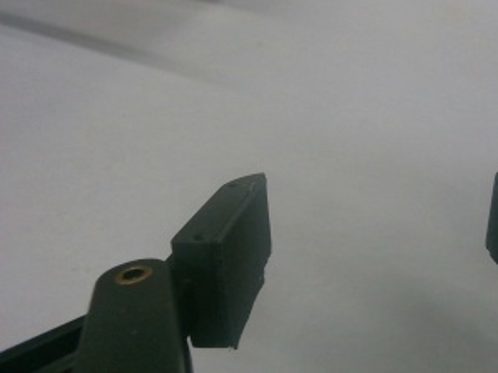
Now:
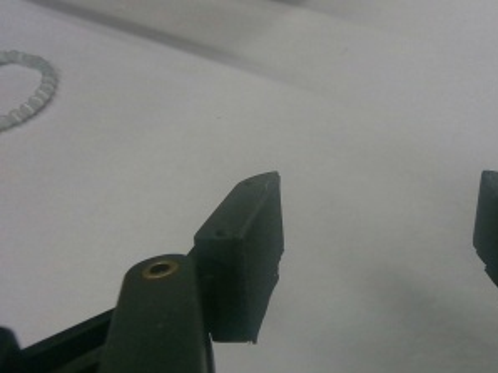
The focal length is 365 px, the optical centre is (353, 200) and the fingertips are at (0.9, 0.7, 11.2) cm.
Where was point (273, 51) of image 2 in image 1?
[188, 48]
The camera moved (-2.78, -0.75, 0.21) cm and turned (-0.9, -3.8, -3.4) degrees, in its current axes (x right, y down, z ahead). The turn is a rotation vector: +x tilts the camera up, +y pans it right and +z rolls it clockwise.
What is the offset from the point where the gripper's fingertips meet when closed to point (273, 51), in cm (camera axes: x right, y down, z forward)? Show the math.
Same point in image 1: (188, 48)
Lens distortion: small
Corrected for the turn = (188, 48) rotated by (0.9, 3.8, 3.4) degrees = (225, 37)
Shift in x = 225 - 273 = -48 px
Pixels from centre = 225 - 353 = -128 px
Depth = (focal length · move right - pixels from centre · move ahead) / shift = (365 · (-2.78) - (-128) · 0.21) / (-48) = (-1014.7 - (-26.88)) / (-48) = -987.82 / (-48) = 20.6 cm
Right of the camera = (x - centre x) · depth / focal length = (273 - 353) · 20.6 / 365 = -4.5 cm
Down from the camera = (y - centre y) · depth / focal length = (51 - 200) · 20.6 / 365 = -8.4 cm
Offset = (right, down, depth) - fingertips = (-4.5, -8.4, 20.6) - (0.9, 0.7, 11.2) = (-5.4, -9.1, 9.4) cm
Between the fingers? no
